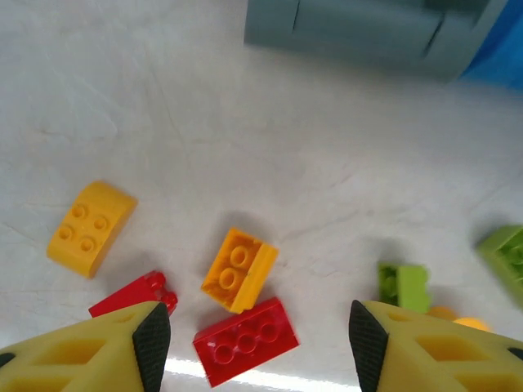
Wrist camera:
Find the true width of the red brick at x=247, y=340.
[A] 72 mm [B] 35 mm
B
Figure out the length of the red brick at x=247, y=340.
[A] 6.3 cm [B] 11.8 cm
A
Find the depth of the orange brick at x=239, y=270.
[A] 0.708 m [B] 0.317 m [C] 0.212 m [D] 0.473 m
C
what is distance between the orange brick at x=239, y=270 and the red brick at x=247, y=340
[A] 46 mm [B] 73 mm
A
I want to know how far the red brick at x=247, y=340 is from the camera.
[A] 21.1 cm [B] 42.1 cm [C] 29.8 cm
A
